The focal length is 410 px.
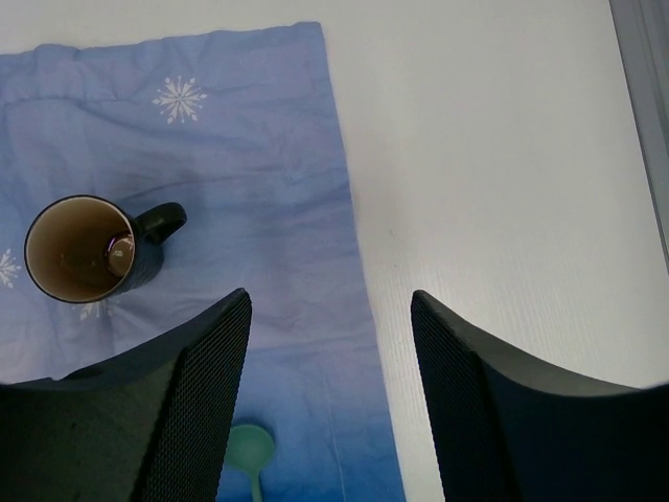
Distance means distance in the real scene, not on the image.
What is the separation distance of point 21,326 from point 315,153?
271 mm

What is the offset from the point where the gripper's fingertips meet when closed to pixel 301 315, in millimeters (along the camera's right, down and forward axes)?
(-25, 34, 183)

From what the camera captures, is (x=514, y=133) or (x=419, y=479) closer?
(x=419, y=479)

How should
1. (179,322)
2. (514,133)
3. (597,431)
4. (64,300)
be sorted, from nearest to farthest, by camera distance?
(597,431) < (64,300) < (179,322) < (514,133)

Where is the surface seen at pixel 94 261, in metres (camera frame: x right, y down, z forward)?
(-0.181, 0.008, 0.304)

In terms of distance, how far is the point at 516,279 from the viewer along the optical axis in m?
0.347

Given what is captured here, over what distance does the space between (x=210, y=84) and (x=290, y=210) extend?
12.7 centimetres

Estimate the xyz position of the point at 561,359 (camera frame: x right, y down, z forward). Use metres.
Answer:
(0.192, 0.092, 0.344)

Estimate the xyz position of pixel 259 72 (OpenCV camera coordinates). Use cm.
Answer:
(-6.5, -15.1, 34.6)

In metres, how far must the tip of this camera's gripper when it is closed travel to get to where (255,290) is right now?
0.193

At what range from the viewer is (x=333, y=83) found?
13.80 inches

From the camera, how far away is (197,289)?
33.0cm

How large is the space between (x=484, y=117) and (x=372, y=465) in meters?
0.308

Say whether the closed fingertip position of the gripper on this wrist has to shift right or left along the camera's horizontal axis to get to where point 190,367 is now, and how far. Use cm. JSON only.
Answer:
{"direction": "left", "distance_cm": 3.0}

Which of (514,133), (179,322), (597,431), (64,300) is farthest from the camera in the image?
(514,133)

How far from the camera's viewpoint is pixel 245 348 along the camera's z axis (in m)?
0.145

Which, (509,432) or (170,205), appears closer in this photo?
(509,432)

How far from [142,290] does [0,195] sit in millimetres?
138

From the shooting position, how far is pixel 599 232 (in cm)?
35.5

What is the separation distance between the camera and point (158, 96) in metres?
0.338

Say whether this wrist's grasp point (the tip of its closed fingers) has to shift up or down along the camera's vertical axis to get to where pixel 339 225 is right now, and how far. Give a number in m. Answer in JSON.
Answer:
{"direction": "up", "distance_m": 0.039}

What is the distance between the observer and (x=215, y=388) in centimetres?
10.9

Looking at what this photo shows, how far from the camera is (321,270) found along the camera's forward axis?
33.6 cm

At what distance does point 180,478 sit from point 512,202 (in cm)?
33.7

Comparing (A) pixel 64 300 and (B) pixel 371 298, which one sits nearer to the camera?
(A) pixel 64 300

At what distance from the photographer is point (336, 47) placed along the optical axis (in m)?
0.354

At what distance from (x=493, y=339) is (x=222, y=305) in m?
0.079
